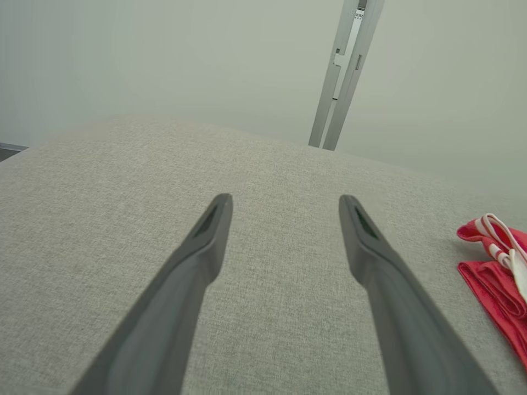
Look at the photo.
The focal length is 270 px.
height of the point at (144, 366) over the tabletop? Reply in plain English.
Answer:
Relative to the tabletop, the height of the point at (144, 366) is 5.0 inches.
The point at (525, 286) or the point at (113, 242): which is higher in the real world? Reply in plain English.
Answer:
Of the point at (525, 286) and the point at (113, 242), the point at (525, 286) is higher.
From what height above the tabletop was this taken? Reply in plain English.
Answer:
The lens's height over the tabletop is 7.6 inches.
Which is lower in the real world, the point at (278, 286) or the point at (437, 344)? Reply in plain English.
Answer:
Of the point at (278, 286) and the point at (437, 344), the point at (278, 286) is lower.
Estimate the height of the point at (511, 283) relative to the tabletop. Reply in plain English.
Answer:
Measured up from the tabletop, the point at (511, 283) is at 1.0 inches.
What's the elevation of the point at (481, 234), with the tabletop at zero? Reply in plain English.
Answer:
Relative to the tabletop, the height of the point at (481, 234) is 1.3 inches.
